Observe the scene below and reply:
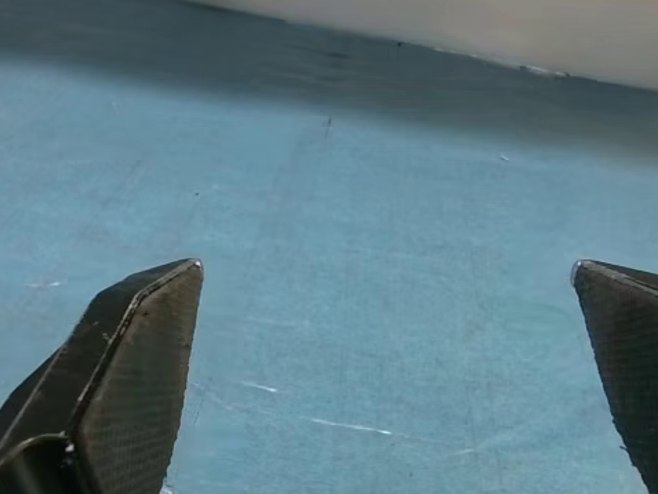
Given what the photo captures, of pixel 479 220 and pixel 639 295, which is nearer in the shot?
pixel 639 295

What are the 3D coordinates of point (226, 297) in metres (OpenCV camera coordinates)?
(-0.042, 0.021, 0.223)

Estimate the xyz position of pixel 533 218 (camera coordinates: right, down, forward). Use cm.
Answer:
(11.2, -1.6, 30.1)

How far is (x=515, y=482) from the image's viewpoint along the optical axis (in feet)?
0.582

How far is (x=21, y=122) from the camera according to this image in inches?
12.12

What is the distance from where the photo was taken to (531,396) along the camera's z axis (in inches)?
8.05

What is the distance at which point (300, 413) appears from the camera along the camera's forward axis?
7.32 inches

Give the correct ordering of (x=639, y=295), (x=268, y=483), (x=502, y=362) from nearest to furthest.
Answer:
(x=639, y=295)
(x=268, y=483)
(x=502, y=362)

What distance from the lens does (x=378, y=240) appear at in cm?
26.7

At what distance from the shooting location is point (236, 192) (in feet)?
0.925

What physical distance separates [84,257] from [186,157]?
0.094 metres

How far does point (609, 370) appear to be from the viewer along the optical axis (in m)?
0.094

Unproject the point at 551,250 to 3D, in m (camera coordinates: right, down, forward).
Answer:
(0.114, 0.002, 0.280)

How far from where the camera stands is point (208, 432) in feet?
0.577

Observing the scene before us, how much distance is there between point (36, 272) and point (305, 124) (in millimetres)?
190

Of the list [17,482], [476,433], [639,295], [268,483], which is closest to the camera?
[17,482]

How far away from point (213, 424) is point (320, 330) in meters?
0.057

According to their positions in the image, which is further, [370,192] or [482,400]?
[370,192]

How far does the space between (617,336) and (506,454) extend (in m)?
0.109

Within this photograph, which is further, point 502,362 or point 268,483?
point 502,362

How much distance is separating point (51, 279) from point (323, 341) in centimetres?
11.2

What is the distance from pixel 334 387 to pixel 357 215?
0.108 m

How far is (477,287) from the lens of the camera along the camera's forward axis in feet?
0.818
